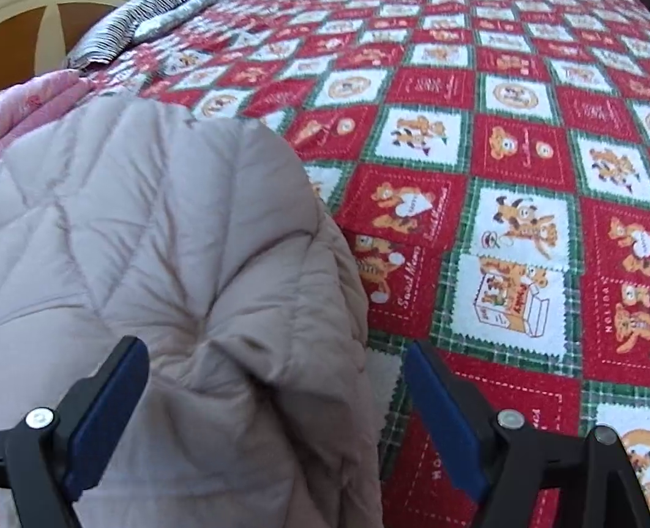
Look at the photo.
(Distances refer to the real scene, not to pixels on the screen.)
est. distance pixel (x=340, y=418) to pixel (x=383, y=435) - 3.0 in
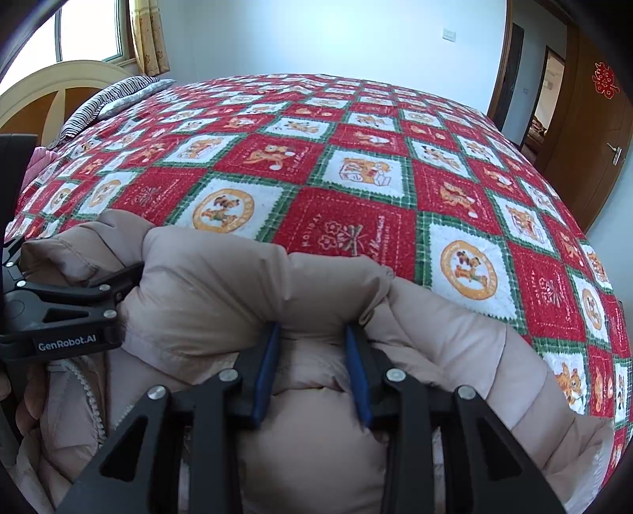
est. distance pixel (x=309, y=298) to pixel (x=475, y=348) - 3.4 in
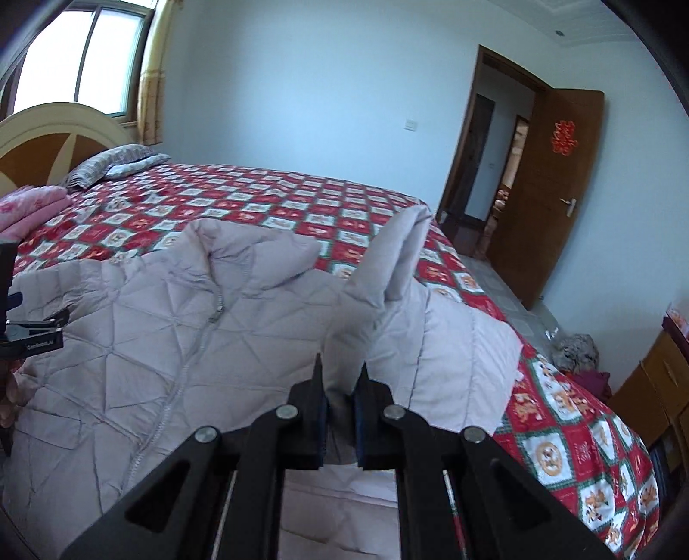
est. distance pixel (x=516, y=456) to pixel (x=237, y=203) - 34.6 in
